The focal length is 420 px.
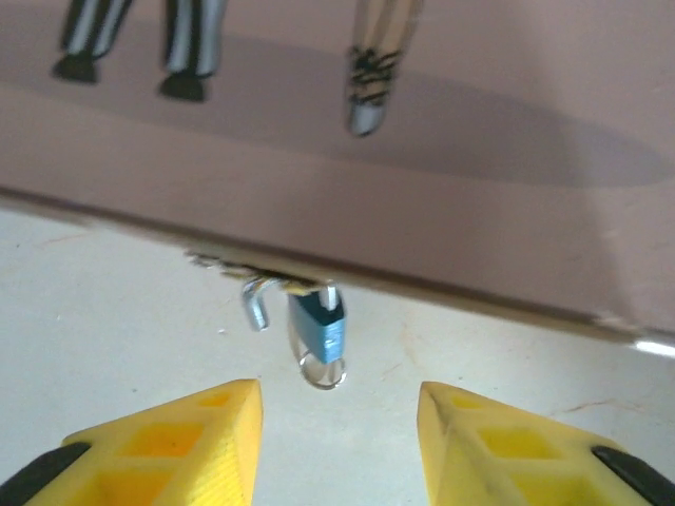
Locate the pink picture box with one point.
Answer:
[422, 190]

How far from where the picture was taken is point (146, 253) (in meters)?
0.144

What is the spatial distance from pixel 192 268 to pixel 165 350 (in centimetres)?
3.1

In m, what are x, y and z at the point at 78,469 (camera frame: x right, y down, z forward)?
(-0.035, 0.030, 0.056)

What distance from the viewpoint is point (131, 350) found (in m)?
0.147

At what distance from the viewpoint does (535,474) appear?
6.1cm

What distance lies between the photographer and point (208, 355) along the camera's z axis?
14.5 cm

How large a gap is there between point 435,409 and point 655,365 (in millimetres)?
94

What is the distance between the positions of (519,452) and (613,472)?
0.016m

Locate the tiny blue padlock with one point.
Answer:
(322, 327)

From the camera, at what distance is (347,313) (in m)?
0.139

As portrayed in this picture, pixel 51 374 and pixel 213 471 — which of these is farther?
pixel 51 374

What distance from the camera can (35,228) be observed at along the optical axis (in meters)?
0.147

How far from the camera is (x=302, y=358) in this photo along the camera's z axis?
142 millimetres

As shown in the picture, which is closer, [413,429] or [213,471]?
[213,471]

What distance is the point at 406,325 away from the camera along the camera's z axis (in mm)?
138

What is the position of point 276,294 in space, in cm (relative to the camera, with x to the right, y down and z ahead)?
(-2.0, 1.4, 14.1)

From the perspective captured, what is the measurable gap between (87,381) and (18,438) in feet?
0.119
